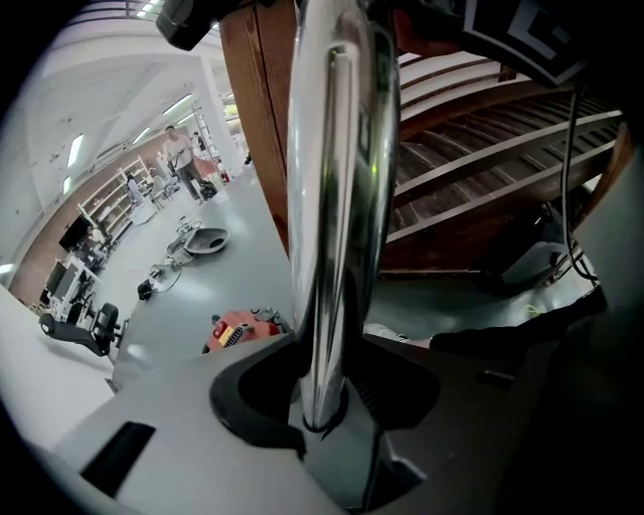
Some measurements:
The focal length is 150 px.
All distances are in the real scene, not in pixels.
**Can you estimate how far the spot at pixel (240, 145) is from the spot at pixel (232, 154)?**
58 centimeters

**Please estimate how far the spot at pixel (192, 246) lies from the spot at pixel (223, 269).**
48 centimeters

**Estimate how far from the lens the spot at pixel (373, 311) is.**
83 centimeters

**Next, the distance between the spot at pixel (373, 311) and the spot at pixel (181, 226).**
266 centimeters

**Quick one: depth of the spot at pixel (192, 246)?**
120 centimeters

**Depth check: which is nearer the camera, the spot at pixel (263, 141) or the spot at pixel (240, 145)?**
the spot at pixel (263, 141)

